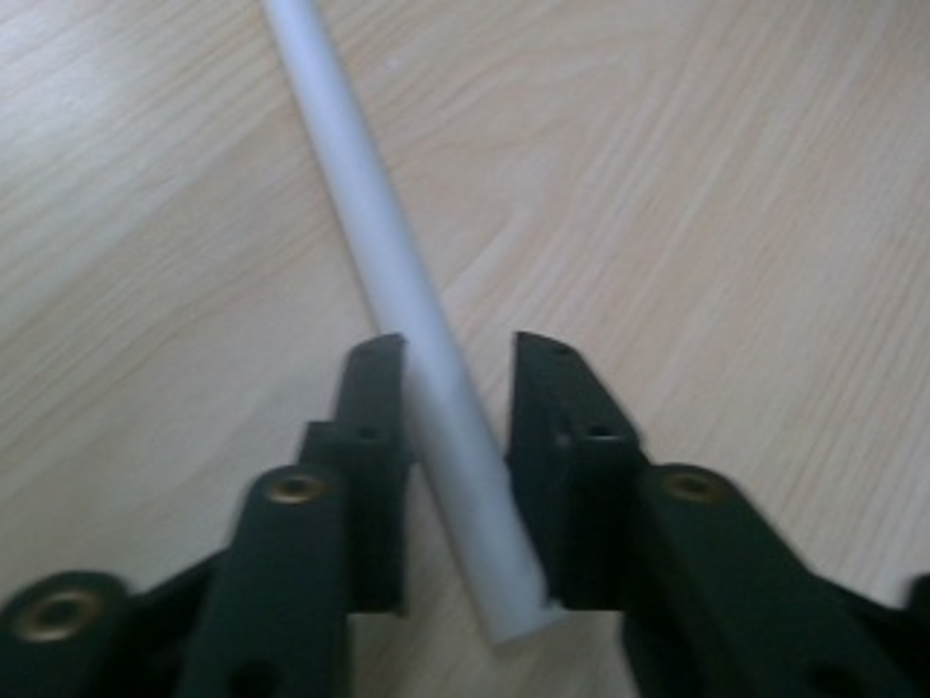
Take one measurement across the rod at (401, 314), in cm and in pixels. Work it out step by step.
True size ≈ 1.3 cm
Edges: (374, 325), (437, 302)
Size in pixels = √((437 − 374)² + (325 − 302)²) = 67 px
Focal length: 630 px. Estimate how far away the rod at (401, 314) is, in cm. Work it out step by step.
Depth = focal length × true size / size in pixels = 630 × 1.3 / 67 = 12.2 cm
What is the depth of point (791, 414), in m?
0.117
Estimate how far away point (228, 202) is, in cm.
13.7
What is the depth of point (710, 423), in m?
0.116
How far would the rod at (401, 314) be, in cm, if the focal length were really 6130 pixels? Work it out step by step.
Depth = focal length × true size / size in pixels = 6130 × 1.3 / 67 = 118.9 cm
